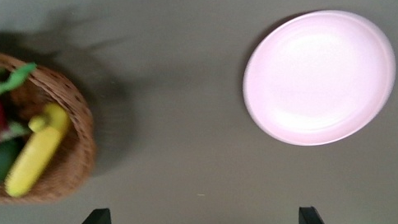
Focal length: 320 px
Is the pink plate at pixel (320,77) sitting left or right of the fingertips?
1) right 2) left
1
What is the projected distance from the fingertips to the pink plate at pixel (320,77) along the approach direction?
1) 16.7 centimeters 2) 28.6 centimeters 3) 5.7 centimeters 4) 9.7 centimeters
2
